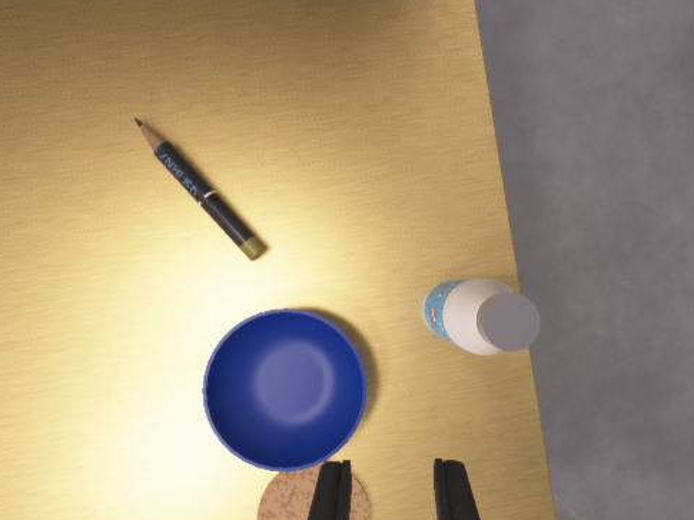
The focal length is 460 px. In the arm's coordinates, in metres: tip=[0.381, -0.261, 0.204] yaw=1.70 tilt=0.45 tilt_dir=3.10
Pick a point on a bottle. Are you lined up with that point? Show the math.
Bottle: at (474, 317)
Spot straight below the gripper: (366, 350)
Gap right in the image ≈ 0.057 m
Gap up in the image ≈ 0.034 m
Image right, in the arm's axes = (cos(yaw), sin(yaw)) = (cos(1.70), sin(1.70)) = (-0.129, 0.992)
Image up, in the arm's axes = (-sin(yaw), cos(yaw)) = (-0.992, -0.129)
Move = gap right × image right + gap up × image up = 0.057 × (-0.129, 0.992) + 0.034 × (-0.992, -0.129) = (-0.041, 0.052) m
Goal = tip + move = (0.381, -0.261) + (-0.041, 0.052) = (0.340, -0.209) m
Distance to move = √((-0.041)² + 0.052²) = 0.066 m
Lined up (within 0.02 m)? 0.066 ≥ 0.02, so no
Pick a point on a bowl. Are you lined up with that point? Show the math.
Bowl: at (284, 390)
Spot straight below the gripper: (366, 350)
Gap right in the image ≈ -0.067 m
Gap up in the image ≈ -0.031 m
Image right, in the arm's axes = (cos(yaw), sin(yaw)) = (cos(1.70), sin(1.70)) = (-0.129, 0.992)
Image up, in the arm's axes = (-sin(yaw), cos(yaw)) = (-0.992, -0.129)
Move = gap right × image right + gap up × image up = -0.067 × (-0.129, 0.992) + (-0.031) × (-0.992, -0.129) = (0.039, -0.062) m
Goal = tip + move = (0.381, -0.261) + (0.039, -0.062) = (0.420, -0.323) m
Distance to move = √(0.039² + (-0.062)²) = 0.073 m
Lined up (within 0.02 m)? 0.073 ≥ 0.02, so no
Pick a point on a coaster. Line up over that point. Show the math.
Coaster: at (292, 510)
Spot straight below the gripper: (366, 350)
Gap right in the image ≈ -0.062 m
Gap up in the image ≈ -0.128 m
Image right, in the arm's axes = (cos(yaw), sin(yaw)) = (cos(1.70), sin(1.70)) = (-0.129, 0.992)
Image up, in the arm's axes = (-sin(yaw), cos(yaw)) = (-0.992, -0.129)
Move = gap right × image right + gap up × image up = -0.062 × (-0.129, 0.992) + (-0.128) × (-0.992, -0.129) = (0.135, -0.045) m
Goal = tip + move = (0.381, -0.261) + (0.135, -0.045) = (0.516, -0.306) m
Distance to move = √(0.135² + (-0.045)²) = 0.142 m
Lined up before the move (within 0.02 m)? 0.142 ≥ 0.02, so no
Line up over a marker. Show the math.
Marker: at (203, 194)
Spot straight below the gripper: (366, 350)
Gap right in the image ≈ -0.125 m
Gap up in the image ≈ 0.127 m
Image right, in the arm's axes = (cos(yaw), sin(yaw)) = (cos(1.70), sin(1.70)) = (-0.129, 0.992)
Image up, in the arm's axes = (-sin(yaw), cos(yaw)) = (-0.992, -0.129)
Move = gap right × image right + gap up × image up = -0.125 × (-0.129, 0.992) + 0.127 × (-0.992, -0.129) = (-0.110, -0.140) m
Goal = tip + move = (0.381, -0.261) + (-0.110, -0.140) = (0.271, -0.401) m
Distance to move = √((-0.110)² + (-0.140)²) = 0.178 m
Lined up before the move (within 0.02 m)? 0.178 ≥ 0.02, so no
